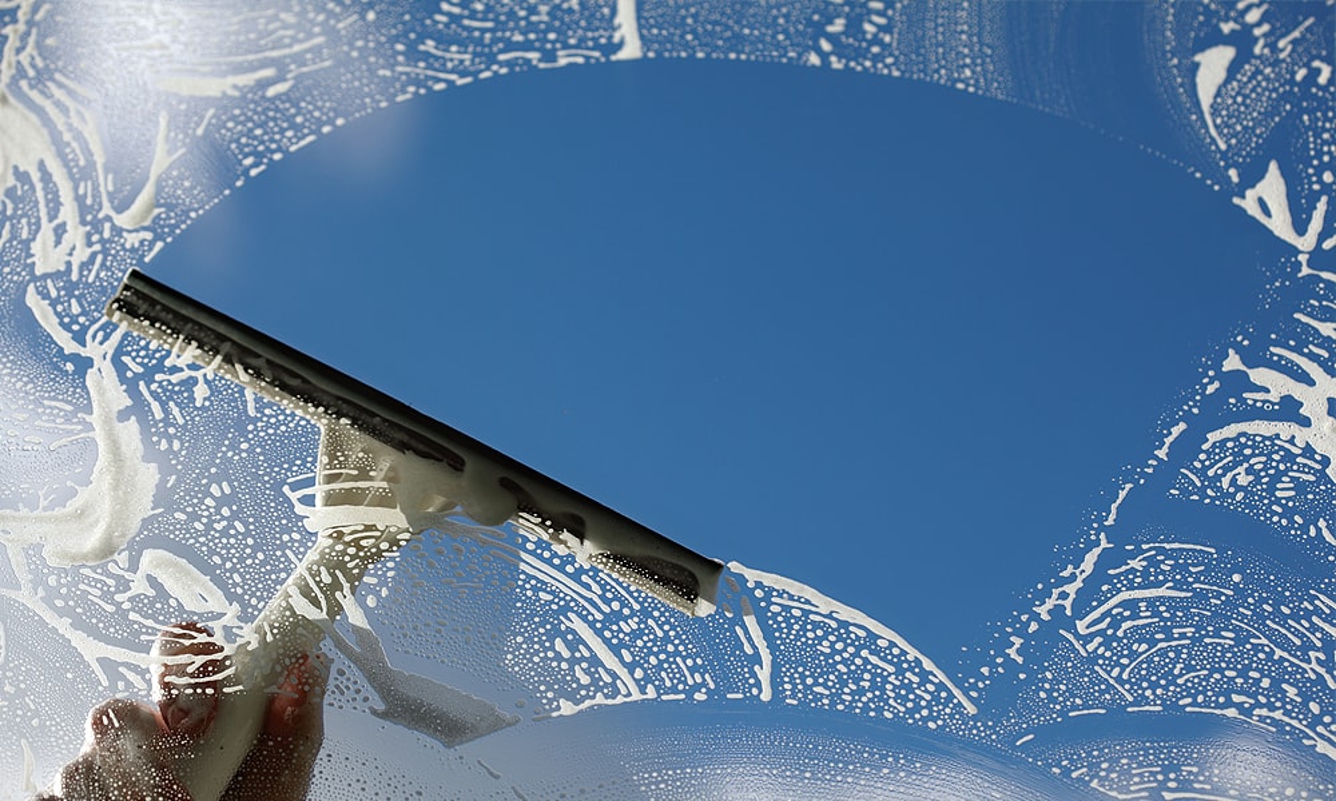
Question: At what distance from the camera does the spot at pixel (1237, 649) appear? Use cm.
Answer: 68.8 centimeters

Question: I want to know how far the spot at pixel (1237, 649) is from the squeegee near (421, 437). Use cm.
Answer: 43.8 centimeters

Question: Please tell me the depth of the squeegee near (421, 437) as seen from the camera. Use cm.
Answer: 66.6 centimeters

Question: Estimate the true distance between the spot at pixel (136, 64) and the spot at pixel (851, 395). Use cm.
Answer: 37.9 centimeters

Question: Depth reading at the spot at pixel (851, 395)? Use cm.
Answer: 64.3 centimeters

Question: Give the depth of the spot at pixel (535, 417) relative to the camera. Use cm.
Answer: 65.5 centimeters

